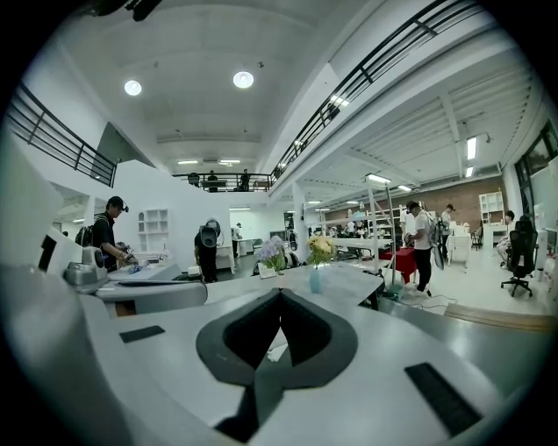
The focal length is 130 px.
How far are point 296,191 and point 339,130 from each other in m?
1.894

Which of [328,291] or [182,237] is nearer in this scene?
[328,291]

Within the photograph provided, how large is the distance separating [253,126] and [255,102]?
1.335 metres

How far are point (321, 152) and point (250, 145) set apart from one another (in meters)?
5.722

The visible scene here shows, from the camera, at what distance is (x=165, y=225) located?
2.937 m

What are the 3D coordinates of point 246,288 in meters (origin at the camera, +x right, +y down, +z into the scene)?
(-0.198, 0.404, 0.753)

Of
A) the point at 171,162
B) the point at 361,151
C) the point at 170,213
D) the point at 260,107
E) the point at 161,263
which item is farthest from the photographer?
the point at 171,162

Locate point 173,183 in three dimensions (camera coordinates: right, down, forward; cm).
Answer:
(-301.2, -113.3, 313.7)

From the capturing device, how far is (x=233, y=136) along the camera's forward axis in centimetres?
588.1

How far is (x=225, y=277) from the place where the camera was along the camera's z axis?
10.055ft

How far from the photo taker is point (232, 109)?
423.0 centimetres

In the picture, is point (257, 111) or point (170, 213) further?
point (257, 111)

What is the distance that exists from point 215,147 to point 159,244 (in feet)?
19.362

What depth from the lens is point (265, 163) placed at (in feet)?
22.771

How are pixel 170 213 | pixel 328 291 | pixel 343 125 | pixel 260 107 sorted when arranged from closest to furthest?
pixel 328 291
pixel 343 125
pixel 170 213
pixel 260 107

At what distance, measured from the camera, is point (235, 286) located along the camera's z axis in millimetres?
798

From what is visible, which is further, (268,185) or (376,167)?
(268,185)

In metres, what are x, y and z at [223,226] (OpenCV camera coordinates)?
(-1.629, 0.100, 3.716)

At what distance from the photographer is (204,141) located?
564.3 centimetres

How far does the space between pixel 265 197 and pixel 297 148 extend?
2684 mm

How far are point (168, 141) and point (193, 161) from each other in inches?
74.83

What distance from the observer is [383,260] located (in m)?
1.884

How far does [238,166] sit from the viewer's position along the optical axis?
8222 millimetres
